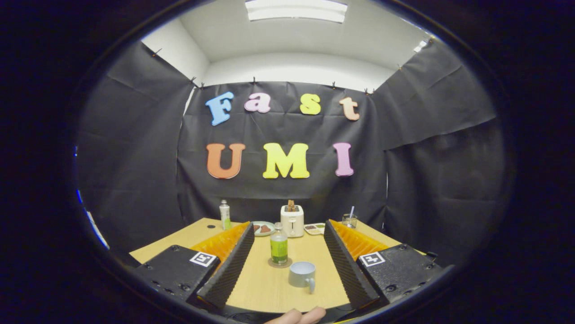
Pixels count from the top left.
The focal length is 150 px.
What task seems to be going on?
A gripper seems to be about to handle items on a table, such as a cup or a bottle.
How far away from the viewer does the spot at (289, 262) sit?
42.5 cm
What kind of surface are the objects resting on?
They are resting on a light wooden-looking table.
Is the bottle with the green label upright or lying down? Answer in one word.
Upright
In this picture, how far from the camera is the spot at (314, 228)?
78.8 cm
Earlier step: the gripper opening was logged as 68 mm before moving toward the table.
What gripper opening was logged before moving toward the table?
68 mm
